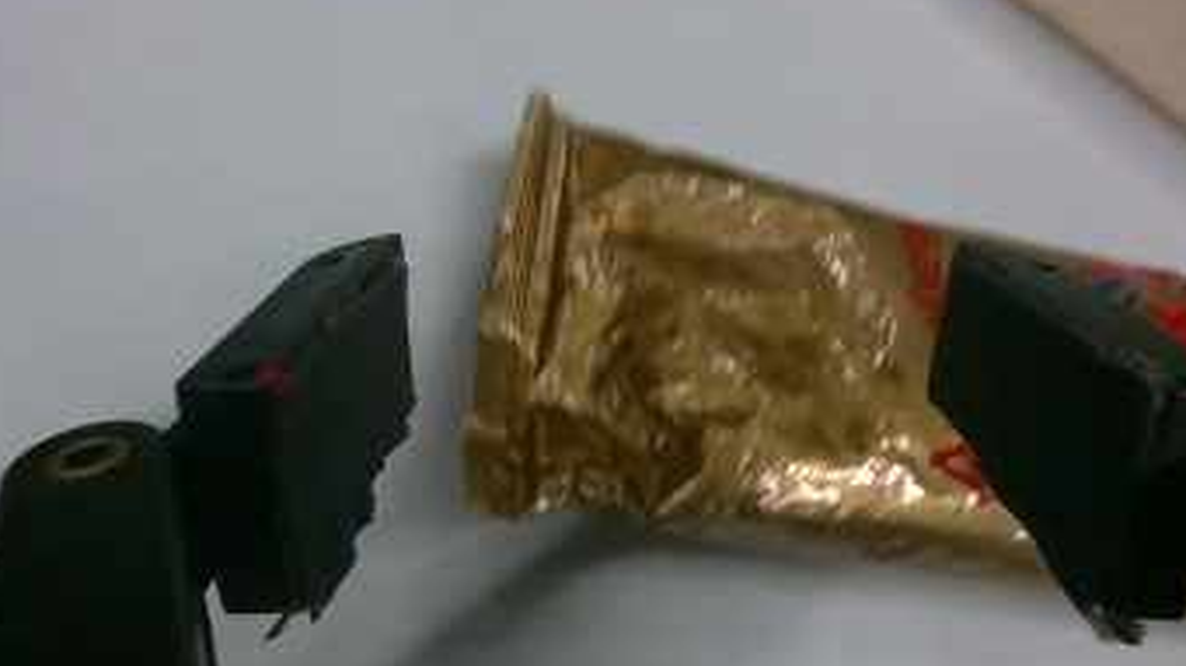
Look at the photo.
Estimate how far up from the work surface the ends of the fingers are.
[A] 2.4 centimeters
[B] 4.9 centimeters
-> [B]
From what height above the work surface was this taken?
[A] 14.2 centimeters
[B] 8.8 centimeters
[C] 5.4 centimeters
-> [A]
